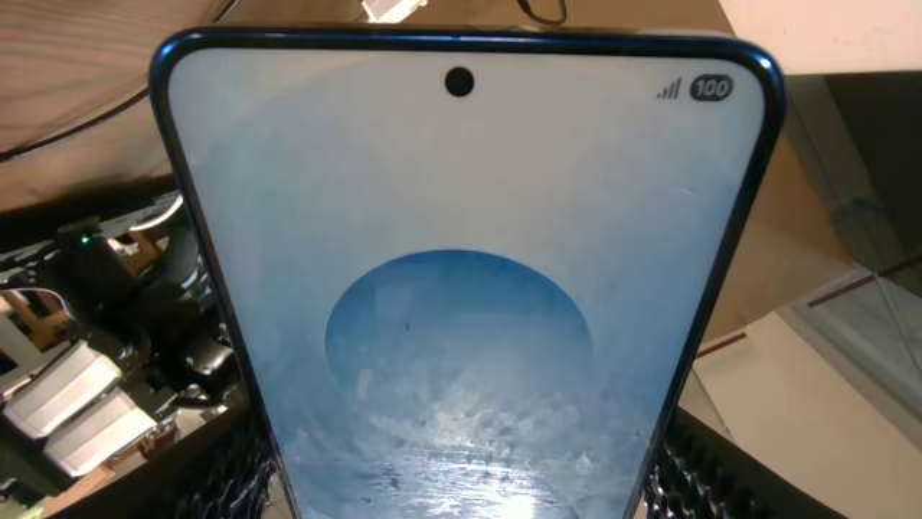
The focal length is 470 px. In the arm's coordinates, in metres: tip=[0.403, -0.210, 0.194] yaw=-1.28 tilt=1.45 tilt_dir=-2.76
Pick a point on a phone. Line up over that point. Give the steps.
Phone: pixel (468, 192)
Spot straight below the gripper: (460, 425)
Gap right in the picture ≈ 0.030 m
Gap up in the picture ≈ 0.013 m
Picture right, in the arm's axes = (cos(yaw), sin(yaw)) = (cos(-1.28), sin(-1.28)) = (0.287, -0.958)
Picture up, in the arm's axes = (-sin(yaw), cos(yaw)) = (0.958, 0.287)
Move = gap right × picture right + gap up × picture up = 0.030 × (0.287, -0.958) + 0.013 × (0.958, 0.287) = (0.021, -0.025) m
New position = tip + move = (0.403, -0.210) + (0.021, -0.025) = (0.424, -0.235) m
Length of the move = √(0.021² + (-0.025)²) = 0.033 m
Lined up to begin with (within 0.02 m)? 0.033 ≥ 0.02, so no
